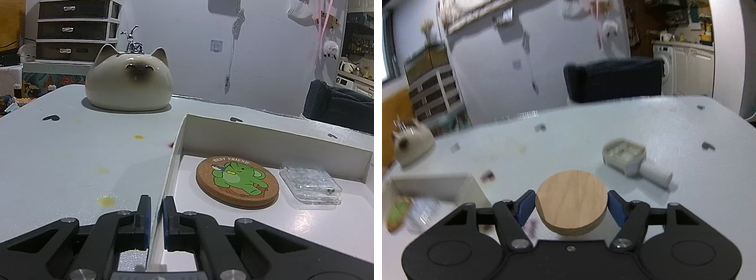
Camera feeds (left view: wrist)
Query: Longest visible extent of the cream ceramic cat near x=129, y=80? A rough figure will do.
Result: around 169 mm
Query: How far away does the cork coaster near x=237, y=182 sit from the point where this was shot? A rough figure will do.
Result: around 267 mm
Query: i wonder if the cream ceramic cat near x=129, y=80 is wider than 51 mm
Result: yes
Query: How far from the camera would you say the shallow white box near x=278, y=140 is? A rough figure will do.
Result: around 324 mm
